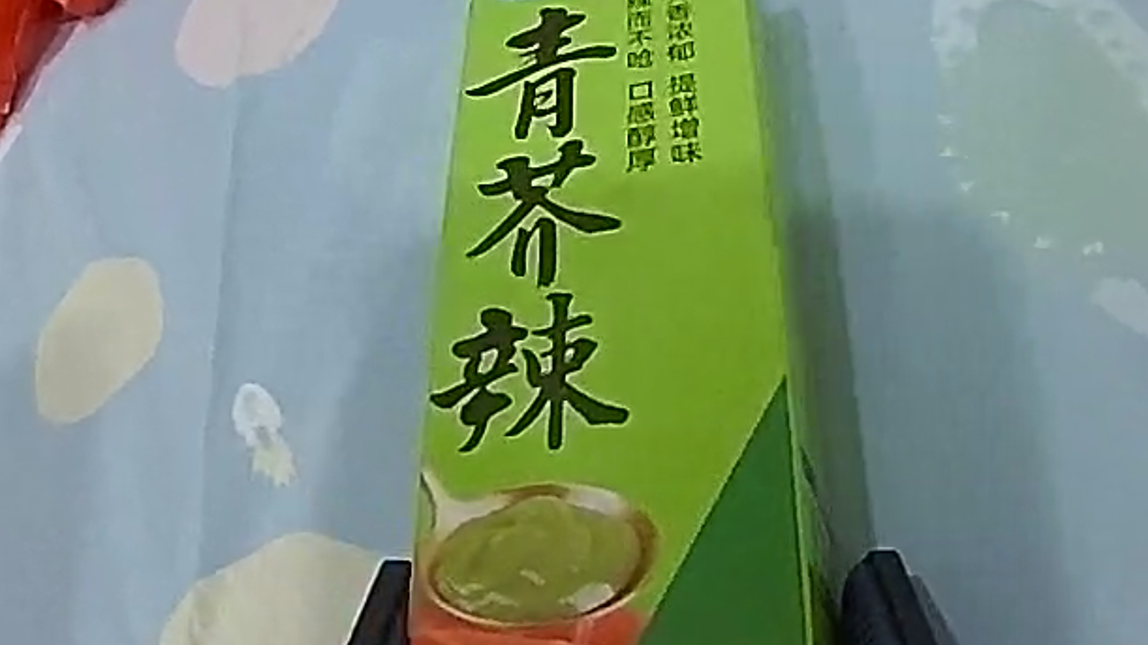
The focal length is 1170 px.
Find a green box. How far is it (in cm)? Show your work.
Pixel: (620, 361)
Edge pixels: (416, 536), (813, 517)
Apparent size = sqrt((813 - 416)**2 + (536 - 517)**2) = 397 px
Physical size ~ 3.9 cm
Depth = focal length * physical size / apparent size = 1170 * 3.9 / 397 = 11.5 cm
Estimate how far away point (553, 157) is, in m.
0.135
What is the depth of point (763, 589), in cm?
10.1
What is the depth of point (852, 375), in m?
0.141
